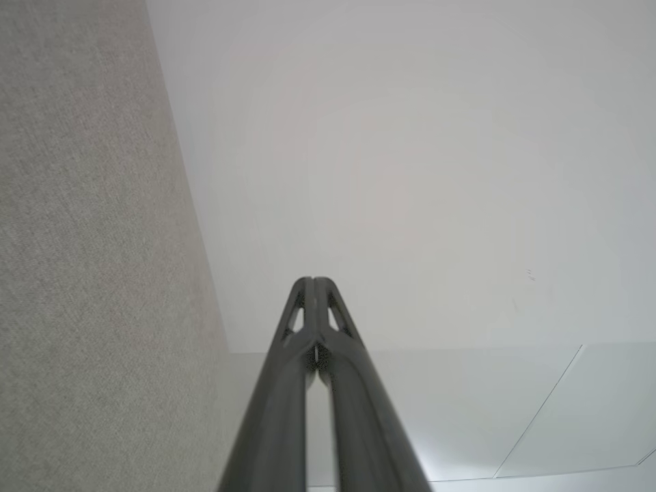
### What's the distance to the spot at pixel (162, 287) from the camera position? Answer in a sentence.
The spot at pixel (162, 287) sits about 307 mm away.

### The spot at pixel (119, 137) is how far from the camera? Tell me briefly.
Approximately 241 mm.

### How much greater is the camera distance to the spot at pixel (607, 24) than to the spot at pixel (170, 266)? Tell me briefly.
Around 83 mm deeper.

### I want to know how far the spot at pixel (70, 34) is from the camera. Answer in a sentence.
I'd estimate 191 mm.

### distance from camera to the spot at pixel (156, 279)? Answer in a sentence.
The depth is 295 mm.

